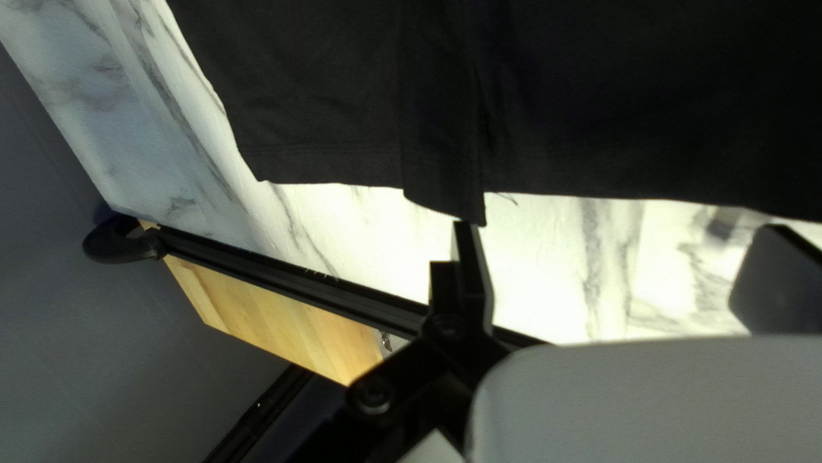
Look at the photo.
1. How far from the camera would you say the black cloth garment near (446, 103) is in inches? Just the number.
6.9
